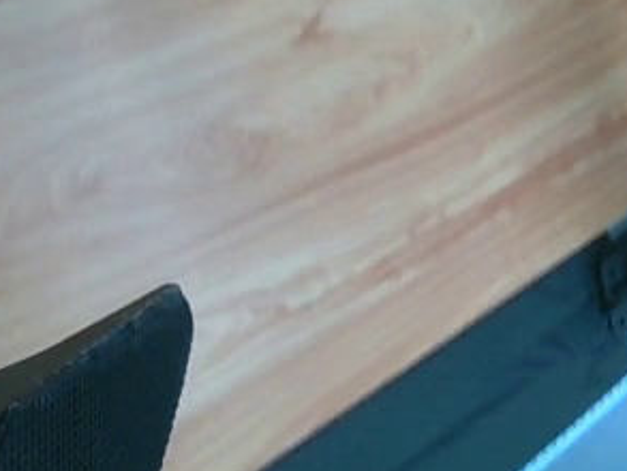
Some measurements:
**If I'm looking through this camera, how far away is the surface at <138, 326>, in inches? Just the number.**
5.0

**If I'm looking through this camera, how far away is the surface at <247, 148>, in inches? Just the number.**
16.6

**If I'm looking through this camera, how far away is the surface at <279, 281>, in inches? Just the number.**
17.4

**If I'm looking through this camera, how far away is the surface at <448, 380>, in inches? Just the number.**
20.2

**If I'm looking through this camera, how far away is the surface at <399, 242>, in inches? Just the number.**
19.0

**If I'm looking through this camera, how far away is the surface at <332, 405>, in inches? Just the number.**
18.6

